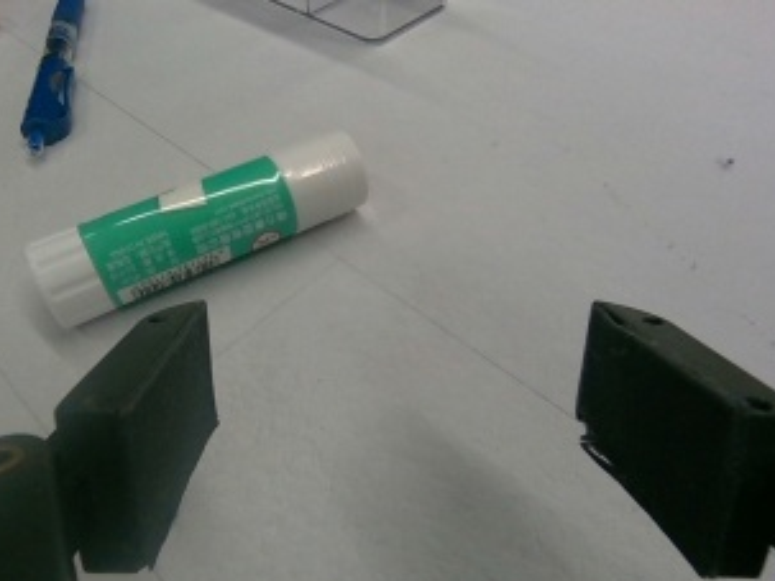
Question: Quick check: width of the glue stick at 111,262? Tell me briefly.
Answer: Maybe 25 mm.

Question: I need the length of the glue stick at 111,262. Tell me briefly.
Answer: Looks like 95 mm.

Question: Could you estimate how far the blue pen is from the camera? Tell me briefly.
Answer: Looks like 210 mm.

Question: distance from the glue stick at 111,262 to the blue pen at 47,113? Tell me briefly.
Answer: 103 mm

